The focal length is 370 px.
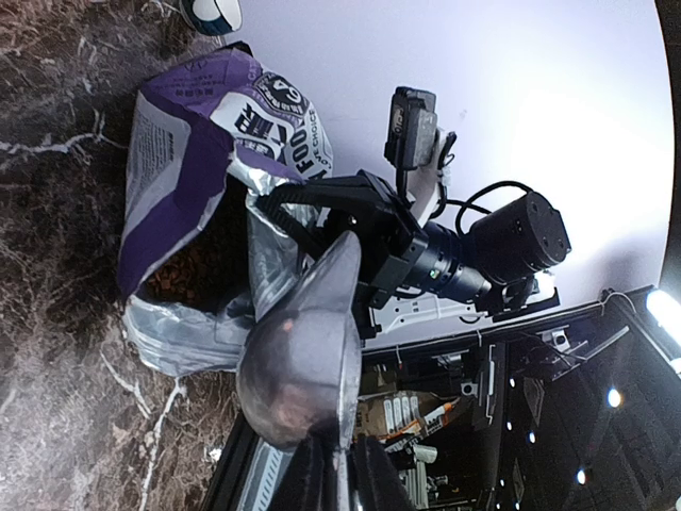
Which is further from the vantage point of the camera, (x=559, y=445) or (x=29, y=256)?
(x=559, y=445)

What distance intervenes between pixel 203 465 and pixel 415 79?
0.693 meters

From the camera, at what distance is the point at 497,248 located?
0.802 ft

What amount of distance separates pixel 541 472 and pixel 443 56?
5331mm

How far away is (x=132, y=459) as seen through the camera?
8.71 inches

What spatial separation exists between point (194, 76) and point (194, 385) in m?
0.290

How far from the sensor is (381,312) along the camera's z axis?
561 mm

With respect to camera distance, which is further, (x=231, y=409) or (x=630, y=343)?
(x=630, y=343)

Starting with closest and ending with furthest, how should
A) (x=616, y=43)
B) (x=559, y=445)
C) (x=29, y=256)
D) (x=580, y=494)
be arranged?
(x=29, y=256), (x=616, y=43), (x=580, y=494), (x=559, y=445)

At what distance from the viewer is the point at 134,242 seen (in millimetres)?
199

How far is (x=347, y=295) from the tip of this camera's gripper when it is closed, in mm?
47

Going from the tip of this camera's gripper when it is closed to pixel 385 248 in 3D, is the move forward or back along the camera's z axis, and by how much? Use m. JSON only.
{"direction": "forward", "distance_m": 0.144}

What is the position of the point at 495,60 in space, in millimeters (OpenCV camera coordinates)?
(318, -381, 590)

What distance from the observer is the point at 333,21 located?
59.8 cm

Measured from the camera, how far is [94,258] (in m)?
0.237

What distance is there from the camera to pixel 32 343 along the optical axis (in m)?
0.168

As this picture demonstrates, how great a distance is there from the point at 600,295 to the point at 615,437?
3.499 m

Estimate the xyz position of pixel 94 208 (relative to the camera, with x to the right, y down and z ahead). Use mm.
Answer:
(-186, -38, 244)

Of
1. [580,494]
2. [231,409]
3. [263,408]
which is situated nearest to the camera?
[263,408]

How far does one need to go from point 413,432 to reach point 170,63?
35.03 inches

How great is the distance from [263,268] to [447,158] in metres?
0.147

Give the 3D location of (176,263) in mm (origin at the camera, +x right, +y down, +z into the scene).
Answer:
(-120, 5, 266)

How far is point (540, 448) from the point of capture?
395.0 centimetres

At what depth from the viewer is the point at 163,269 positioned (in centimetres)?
25.3

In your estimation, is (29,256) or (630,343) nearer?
(29,256)

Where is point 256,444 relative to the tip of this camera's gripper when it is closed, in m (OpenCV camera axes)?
(-0.096, 0.182, 0.321)

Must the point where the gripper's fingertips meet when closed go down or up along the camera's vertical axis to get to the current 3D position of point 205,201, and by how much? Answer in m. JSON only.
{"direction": "up", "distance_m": 0.083}
